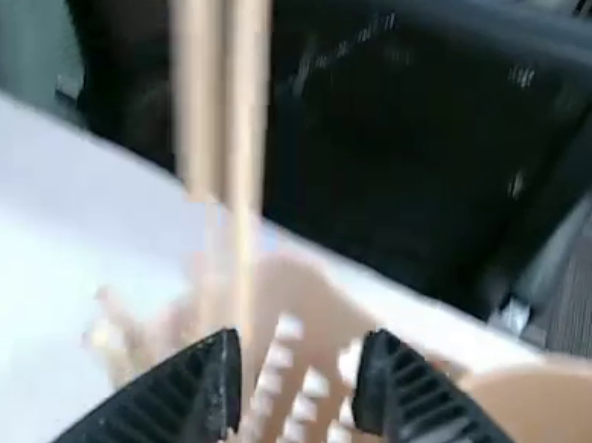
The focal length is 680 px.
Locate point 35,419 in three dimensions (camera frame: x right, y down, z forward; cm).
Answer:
(-11.9, 9.1, 31.2)

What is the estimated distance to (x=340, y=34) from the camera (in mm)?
400

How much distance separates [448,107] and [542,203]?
0.093 m

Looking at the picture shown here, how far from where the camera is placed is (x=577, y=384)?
0.157 metres

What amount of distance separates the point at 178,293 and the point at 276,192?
162mm

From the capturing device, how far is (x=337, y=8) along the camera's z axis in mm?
385

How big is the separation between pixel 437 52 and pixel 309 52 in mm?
83

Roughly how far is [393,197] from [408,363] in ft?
1.226

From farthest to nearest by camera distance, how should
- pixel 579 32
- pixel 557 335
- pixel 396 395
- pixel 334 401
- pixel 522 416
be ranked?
pixel 557 335 > pixel 579 32 > pixel 334 401 > pixel 522 416 > pixel 396 395

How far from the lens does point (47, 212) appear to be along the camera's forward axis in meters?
0.414

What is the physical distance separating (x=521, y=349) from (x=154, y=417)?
33.6 cm

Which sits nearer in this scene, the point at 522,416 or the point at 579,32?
the point at 522,416

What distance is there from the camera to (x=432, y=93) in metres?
0.404

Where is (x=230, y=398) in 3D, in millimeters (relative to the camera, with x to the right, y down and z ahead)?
(-12, 33, 126)

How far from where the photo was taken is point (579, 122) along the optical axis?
37.3 cm

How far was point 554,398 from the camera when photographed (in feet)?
0.521

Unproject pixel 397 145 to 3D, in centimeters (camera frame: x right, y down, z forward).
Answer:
(6.7, -5.0, 45.2)

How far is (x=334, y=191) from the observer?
0.506 m

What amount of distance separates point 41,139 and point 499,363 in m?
0.326

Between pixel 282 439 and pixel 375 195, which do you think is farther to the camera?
pixel 375 195

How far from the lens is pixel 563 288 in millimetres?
1419

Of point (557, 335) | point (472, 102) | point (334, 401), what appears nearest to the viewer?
point (334, 401)

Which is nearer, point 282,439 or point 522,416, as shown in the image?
point 522,416
